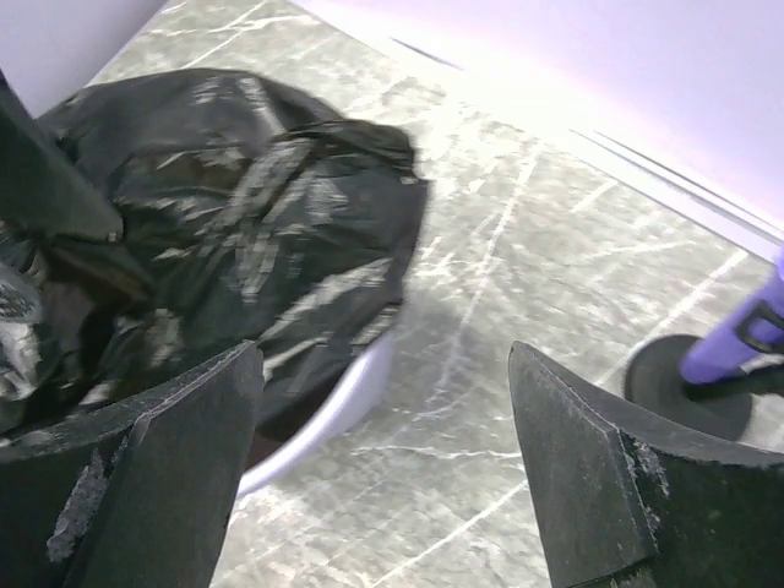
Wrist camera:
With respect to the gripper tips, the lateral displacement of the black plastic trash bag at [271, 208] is 2.3 in left.
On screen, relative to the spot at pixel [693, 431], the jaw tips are higher.
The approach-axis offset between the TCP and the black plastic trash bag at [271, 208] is 3.9 in.
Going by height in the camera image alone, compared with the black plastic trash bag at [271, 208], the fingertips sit lower.
